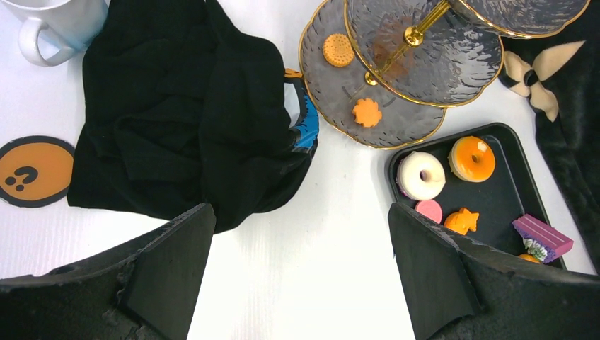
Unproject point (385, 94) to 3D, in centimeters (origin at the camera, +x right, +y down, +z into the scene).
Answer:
(12.3, -11.7, 46.5)

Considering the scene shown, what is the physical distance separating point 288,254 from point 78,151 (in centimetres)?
27.8

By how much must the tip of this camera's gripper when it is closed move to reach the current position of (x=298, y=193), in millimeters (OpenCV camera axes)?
(-7, 11, 263)

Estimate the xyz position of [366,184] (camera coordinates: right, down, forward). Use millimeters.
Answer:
(88, 19, 437)

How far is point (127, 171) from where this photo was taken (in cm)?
33.1

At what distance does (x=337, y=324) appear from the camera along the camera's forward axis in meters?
0.398

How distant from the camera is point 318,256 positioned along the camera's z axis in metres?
0.406

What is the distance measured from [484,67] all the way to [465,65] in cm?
2.0

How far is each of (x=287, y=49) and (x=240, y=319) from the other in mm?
368

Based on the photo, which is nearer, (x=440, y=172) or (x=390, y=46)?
(x=390, y=46)

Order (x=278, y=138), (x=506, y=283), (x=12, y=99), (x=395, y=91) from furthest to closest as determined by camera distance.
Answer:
(x=12, y=99) > (x=278, y=138) > (x=395, y=91) > (x=506, y=283)

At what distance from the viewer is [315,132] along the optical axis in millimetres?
353

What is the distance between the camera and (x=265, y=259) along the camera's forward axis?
39.0 centimetres

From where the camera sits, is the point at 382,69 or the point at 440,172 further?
the point at 440,172

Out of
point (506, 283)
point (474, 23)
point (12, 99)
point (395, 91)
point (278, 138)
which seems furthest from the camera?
point (12, 99)

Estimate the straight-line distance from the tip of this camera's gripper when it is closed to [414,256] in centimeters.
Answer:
5.7

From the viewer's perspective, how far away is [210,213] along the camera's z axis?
14.3 centimetres

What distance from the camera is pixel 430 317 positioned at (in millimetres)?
101

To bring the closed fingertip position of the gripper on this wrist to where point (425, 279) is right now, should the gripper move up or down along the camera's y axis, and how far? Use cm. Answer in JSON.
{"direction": "down", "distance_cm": 1.9}

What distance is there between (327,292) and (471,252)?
34.6 cm

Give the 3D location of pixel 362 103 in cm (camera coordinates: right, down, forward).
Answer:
(8.2, -9.7, 43.8)

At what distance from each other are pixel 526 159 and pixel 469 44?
27.3cm

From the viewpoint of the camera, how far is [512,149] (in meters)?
0.489

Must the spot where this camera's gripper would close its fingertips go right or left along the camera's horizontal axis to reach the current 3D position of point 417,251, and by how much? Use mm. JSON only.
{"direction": "right", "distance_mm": 43}

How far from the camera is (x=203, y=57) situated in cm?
36.9

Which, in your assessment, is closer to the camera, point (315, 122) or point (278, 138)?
point (278, 138)

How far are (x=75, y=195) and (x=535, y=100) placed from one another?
689 millimetres
